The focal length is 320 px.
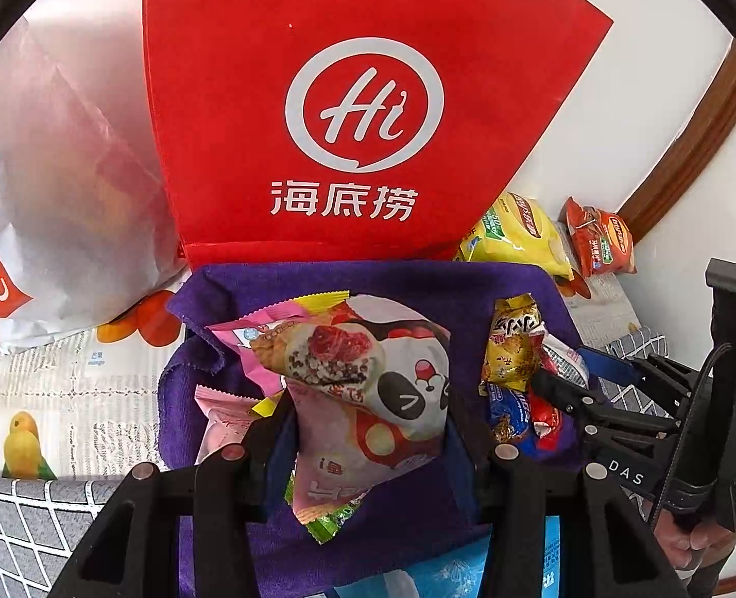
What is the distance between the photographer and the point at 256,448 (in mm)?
76

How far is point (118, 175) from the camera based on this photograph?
0.148 m

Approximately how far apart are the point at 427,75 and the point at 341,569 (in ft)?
0.844

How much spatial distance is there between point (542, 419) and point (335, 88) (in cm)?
26.1

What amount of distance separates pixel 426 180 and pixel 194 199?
14.4 cm

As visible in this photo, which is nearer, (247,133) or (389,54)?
(389,54)

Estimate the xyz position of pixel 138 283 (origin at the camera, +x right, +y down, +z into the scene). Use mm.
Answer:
(-173, -14, 194)

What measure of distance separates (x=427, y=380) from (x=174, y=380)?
5.74 inches

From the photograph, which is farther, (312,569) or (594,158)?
(594,158)

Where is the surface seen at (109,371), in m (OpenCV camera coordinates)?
(-0.193, 0.051, 0.174)

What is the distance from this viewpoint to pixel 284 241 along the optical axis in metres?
0.216

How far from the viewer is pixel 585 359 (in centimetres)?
19.5

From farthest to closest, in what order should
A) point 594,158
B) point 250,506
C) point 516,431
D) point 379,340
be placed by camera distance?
point 594,158 > point 516,431 > point 379,340 > point 250,506

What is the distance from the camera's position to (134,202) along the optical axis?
16.7 cm

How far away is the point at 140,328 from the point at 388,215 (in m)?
0.207

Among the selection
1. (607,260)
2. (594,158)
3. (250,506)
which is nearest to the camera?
(250,506)

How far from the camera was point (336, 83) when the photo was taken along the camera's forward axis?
5.00 inches

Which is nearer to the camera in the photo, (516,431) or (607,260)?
(516,431)

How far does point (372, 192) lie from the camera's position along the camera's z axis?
194mm

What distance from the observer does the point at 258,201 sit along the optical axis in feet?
0.594

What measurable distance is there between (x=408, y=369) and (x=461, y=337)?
17.9 centimetres

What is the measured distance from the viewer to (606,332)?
327 millimetres

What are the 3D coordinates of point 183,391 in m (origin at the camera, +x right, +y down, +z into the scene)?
(-0.106, 0.052, 0.154)
